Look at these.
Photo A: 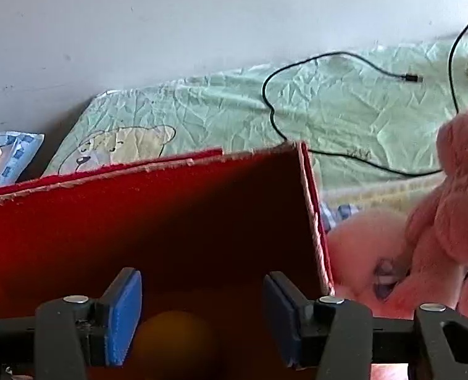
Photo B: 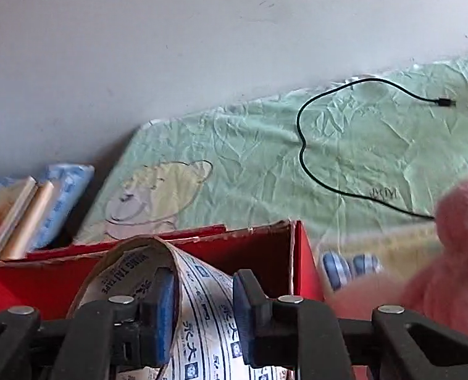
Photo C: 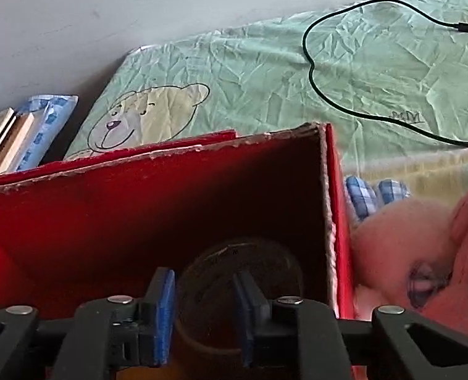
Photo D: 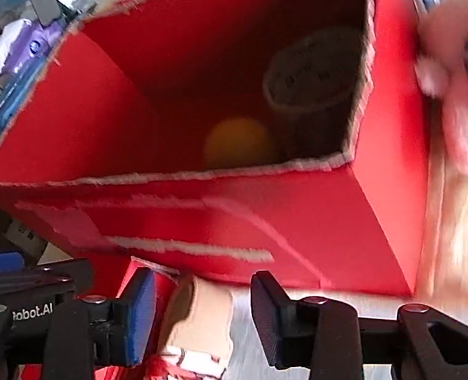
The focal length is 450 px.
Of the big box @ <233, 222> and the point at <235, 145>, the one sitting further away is the point at <235, 145>.
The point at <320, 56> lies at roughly 10.7 in from the camera.
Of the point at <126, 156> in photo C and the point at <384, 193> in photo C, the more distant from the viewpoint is the point at <384, 193> in photo C.
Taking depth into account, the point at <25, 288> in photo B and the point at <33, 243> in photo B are 8.9 in apart.
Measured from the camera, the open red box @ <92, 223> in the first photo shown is 10.7 in away.
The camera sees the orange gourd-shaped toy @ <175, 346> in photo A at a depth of 9.2 in.
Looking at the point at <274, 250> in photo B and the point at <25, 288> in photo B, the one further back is the point at <25, 288> in photo B.
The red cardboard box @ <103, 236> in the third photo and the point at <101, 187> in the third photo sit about 1.8 in from each other.
